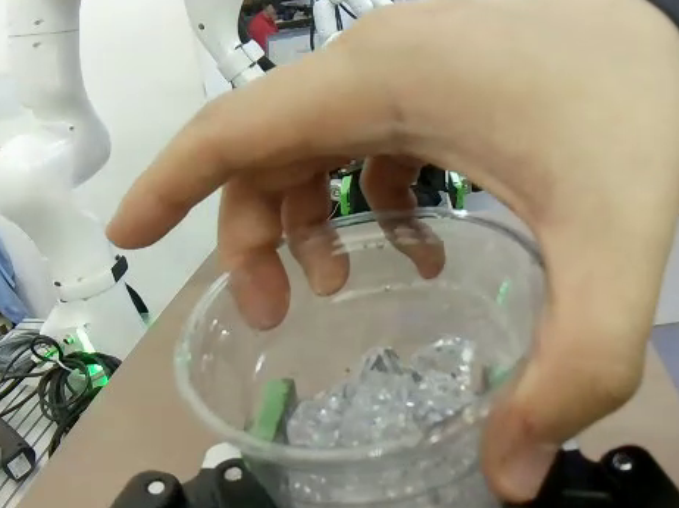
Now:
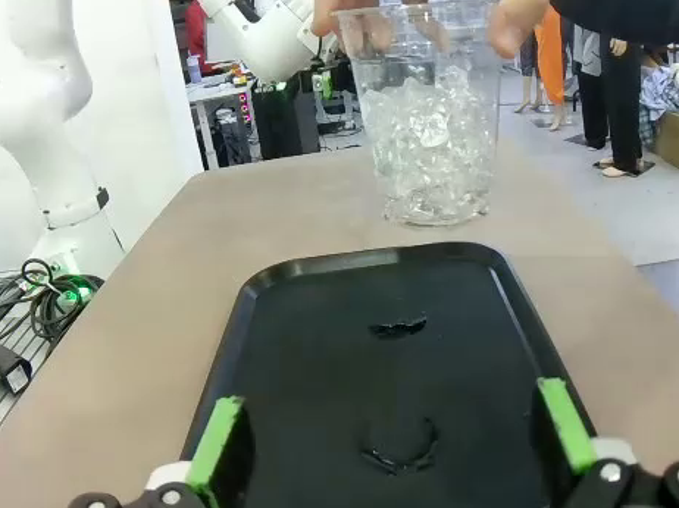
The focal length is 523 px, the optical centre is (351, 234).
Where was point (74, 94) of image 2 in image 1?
[86, 156]
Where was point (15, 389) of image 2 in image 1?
[17, 476]
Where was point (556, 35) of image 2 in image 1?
hidden
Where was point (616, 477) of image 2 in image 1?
on the gripper
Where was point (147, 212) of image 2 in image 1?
[193, 244]
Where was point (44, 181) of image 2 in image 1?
[54, 251]
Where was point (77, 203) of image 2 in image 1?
[89, 276]
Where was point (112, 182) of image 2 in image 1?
hidden
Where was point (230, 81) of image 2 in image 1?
hidden
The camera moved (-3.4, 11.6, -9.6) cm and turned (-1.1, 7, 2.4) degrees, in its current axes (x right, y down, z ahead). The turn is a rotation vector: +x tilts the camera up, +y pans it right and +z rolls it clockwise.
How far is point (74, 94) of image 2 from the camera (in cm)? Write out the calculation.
Match in image 1: (86, 156)
Lens distortion: too large to triangulate
Depth by eye ≈ 75.1 cm
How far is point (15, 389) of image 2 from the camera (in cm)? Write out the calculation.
Match in image 1: (17, 476)
Lens distortion: too large to triangulate
Depth by eye ≈ 58.1 cm
